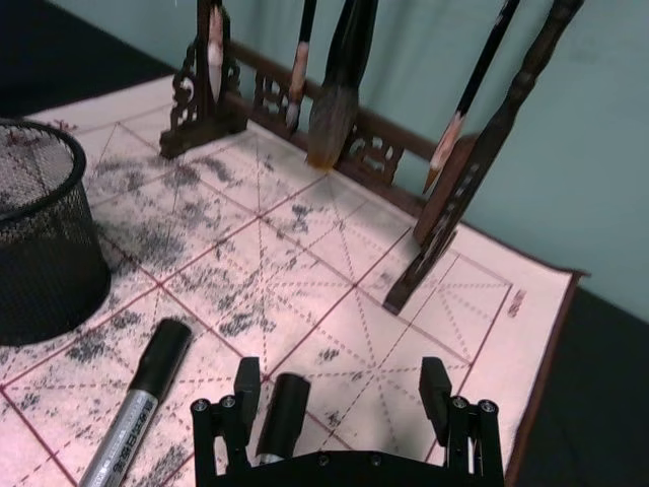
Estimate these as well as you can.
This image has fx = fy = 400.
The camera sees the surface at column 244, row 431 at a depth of 12.7 cm.
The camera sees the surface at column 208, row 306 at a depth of 26.8 cm.
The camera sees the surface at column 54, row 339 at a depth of 23.3 cm.
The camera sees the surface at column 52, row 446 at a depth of 19.5 cm.
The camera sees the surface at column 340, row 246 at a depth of 33.3 cm.
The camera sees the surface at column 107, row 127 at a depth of 39.3 cm.
